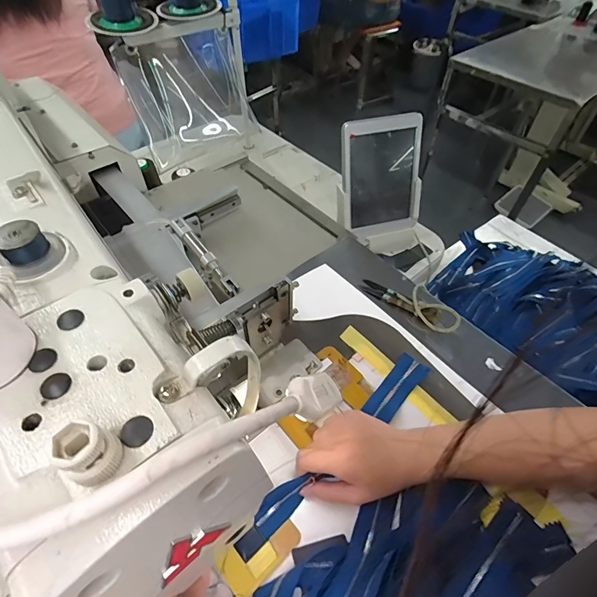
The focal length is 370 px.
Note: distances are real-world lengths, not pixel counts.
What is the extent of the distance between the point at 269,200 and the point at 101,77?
843 mm

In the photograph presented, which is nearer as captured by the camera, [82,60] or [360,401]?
[360,401]

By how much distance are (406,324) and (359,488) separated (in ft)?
0.747

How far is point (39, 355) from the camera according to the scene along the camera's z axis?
0.570 ft

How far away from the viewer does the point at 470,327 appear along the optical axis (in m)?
0.498

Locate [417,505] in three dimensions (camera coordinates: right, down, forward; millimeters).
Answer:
(116, 203, 364)

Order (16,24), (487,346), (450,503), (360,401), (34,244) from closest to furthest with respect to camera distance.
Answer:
1. (34,244)
2. (450,503)
3. (360,401)
4. (487,346)
5. (16,24)

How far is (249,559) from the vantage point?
0.335m

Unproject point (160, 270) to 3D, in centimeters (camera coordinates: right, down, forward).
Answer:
(-15.5, -3.2, 42.0)

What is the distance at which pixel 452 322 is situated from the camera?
0.496m

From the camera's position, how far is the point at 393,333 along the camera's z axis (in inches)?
19.43

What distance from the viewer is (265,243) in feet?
1.997

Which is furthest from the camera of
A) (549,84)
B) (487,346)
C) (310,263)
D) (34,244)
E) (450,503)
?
(549,84)

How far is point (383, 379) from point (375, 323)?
82 millimetres

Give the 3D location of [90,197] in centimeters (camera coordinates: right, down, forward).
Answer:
(-35.1, -17.0, 62.8)

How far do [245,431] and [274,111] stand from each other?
1.869m

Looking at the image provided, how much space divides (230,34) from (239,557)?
944 mm

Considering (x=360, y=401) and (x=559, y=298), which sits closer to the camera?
(x=360, y=401)

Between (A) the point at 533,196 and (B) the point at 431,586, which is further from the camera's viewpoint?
(A) the point at 533,196

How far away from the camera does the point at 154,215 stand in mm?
569

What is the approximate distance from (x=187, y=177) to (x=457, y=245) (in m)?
0.710

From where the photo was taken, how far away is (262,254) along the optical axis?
1.948 feet

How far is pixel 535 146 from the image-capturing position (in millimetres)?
1389
